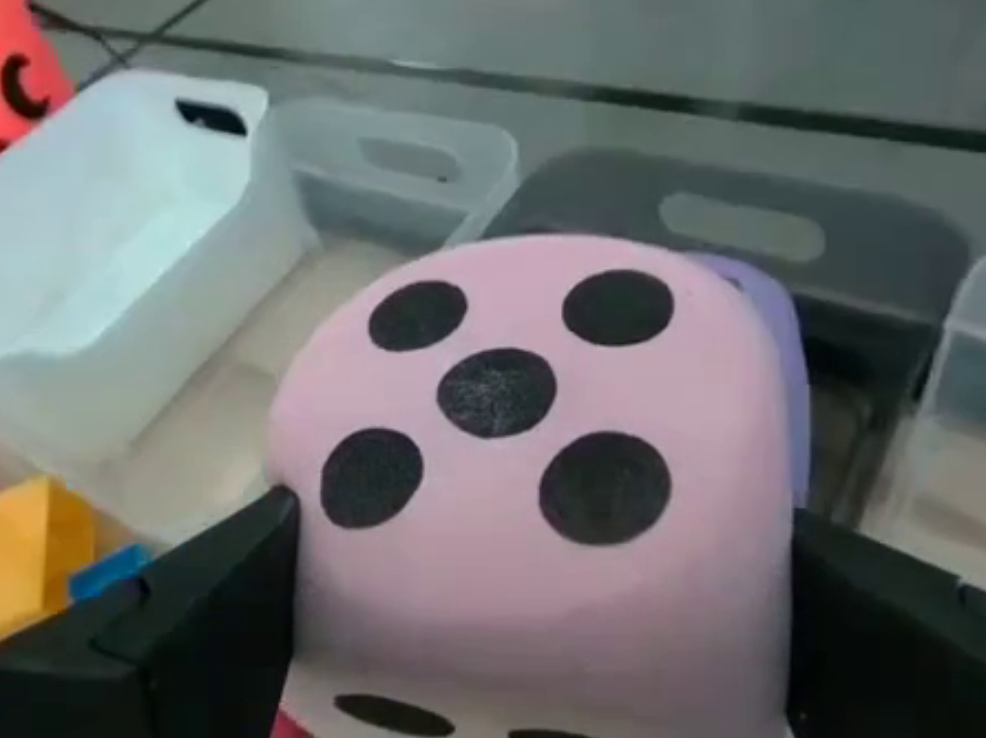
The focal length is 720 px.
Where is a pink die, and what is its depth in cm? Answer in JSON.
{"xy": [531, 451], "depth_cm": 8.6}
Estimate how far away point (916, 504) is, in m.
0.233
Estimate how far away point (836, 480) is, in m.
0.245
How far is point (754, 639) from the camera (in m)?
0.079
